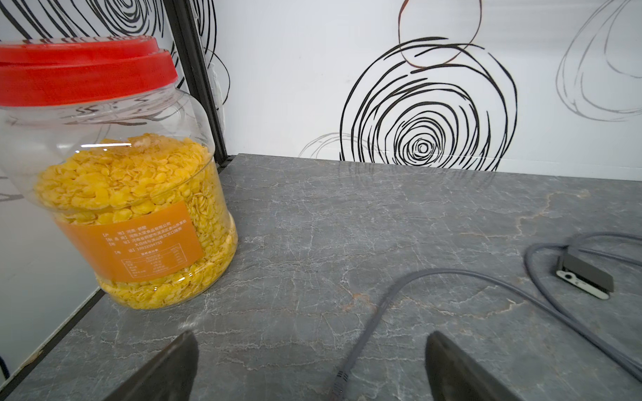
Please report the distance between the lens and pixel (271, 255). approximately 0.282 m
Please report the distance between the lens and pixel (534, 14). approximately 0.364 m
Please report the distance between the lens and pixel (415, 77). approximately 0.427 m
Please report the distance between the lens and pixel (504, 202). approximately 0.366 m
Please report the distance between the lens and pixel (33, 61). approximately 0.122 m
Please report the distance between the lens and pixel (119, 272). approximately 0.189 m
